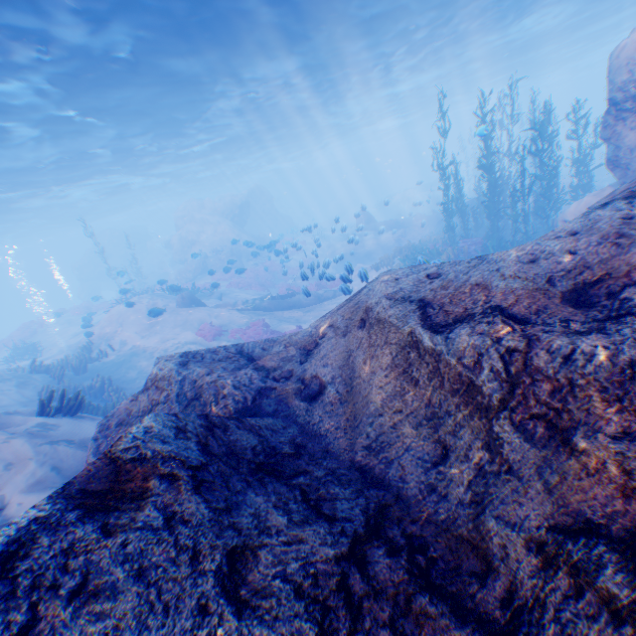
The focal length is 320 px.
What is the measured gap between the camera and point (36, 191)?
2655cm

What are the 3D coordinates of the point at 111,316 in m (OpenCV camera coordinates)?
(-12.85, -0.09, 19.81)

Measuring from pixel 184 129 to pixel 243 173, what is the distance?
30.4m

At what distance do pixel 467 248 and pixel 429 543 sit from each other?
15.3 meters

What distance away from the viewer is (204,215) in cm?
3566

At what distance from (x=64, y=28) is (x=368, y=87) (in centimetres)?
2214

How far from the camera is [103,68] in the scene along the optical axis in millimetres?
12695

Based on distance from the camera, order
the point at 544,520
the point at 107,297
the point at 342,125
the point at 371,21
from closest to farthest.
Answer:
the point at 544,520
the point at 371,21
the point at 342,125
the point at 107,297

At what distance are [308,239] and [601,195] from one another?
95.2 ft

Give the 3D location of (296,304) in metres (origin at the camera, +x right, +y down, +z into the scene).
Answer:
(-1.29, -0.81, 19.27)

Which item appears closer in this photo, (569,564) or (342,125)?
(569,564)

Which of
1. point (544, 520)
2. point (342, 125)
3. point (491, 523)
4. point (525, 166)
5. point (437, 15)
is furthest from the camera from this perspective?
point (342, 125)

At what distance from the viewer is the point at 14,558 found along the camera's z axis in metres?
2.07

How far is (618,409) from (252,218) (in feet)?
147

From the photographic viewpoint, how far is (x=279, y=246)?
116 ft

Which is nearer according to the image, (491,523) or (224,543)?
(224,543)

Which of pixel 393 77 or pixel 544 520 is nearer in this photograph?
pixel 544 520

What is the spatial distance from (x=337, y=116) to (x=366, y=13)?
19058 mm

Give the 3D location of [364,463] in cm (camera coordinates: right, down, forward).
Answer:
(51, 160, 349)

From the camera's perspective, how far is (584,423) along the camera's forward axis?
2.55m

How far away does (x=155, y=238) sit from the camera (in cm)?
5006

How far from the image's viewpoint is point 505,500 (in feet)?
8.86

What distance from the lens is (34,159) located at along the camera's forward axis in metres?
19.7
